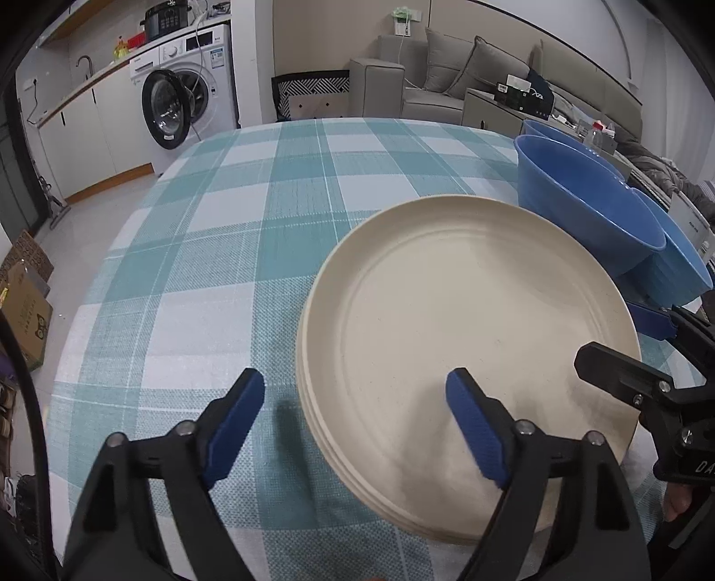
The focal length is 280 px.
Q: What distance separates the point at (333, 506) from the point at (240, 183), in inches? Reply in plain English.
A: Best guess: 12.0 inches.
Q: i need the depth for the point at (313, 174)
Measure in inches. Reply in plain English.
A: Looks like 11.0 inches.
Q: Who is nearer to the camera, the point at (561, 362) or the point at (400, 105)? Reply in plain English.
A: The point at (561, 362) sits closer.
